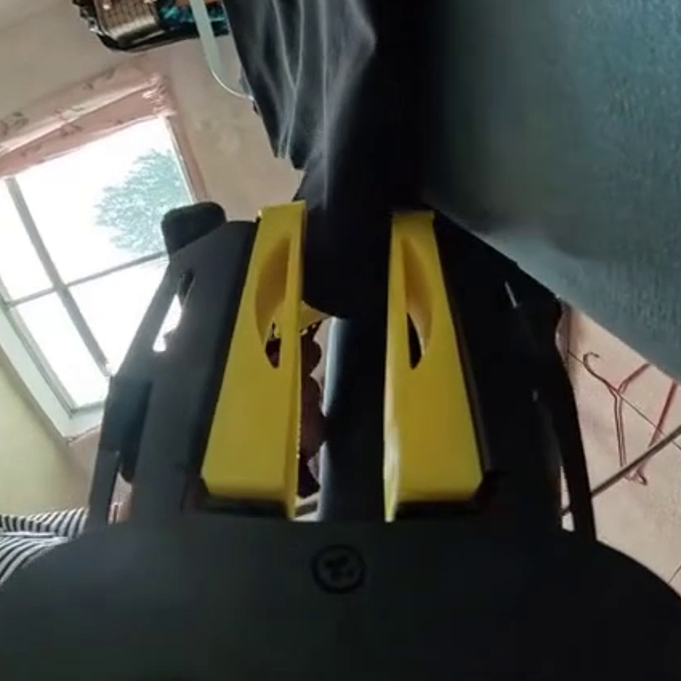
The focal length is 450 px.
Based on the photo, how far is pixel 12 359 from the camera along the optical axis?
3.827 meters

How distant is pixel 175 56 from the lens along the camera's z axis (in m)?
2.788

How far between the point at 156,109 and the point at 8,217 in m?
1.778

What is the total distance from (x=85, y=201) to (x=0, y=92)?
118.2 cm

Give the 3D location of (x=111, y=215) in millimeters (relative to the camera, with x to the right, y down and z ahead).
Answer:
(-2038, -1012, 3581)

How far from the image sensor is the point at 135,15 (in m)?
1.919

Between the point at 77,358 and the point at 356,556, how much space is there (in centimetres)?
517.8

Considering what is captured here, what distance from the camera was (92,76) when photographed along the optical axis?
2.688 metres

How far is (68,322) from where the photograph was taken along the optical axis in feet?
13.576

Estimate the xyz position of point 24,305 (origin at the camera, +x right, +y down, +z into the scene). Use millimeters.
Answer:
(-3113, -182, 3866)

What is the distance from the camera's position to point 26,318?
3.963m

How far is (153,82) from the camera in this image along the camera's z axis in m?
2.837

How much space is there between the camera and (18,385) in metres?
4.005

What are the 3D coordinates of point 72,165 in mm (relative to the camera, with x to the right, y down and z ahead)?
(-2270, -1339, 3192)

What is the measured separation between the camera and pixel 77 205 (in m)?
3.433
